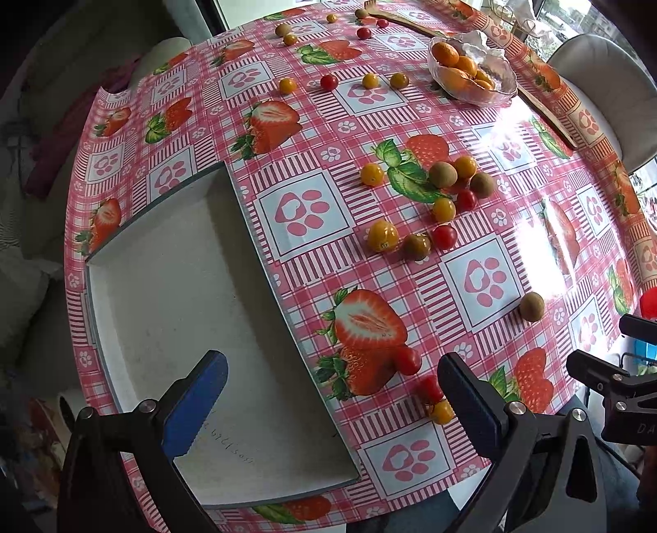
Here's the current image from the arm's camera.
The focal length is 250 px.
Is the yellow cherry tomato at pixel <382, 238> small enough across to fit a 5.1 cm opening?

Yes

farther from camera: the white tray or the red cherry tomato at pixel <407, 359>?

I think the white tray.

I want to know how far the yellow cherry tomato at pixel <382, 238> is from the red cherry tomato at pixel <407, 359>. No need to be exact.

I get 9 cm.

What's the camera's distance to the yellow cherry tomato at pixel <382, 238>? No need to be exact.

The yellow cherry tomato at pixel <382, 238> sits about 19 cm away.

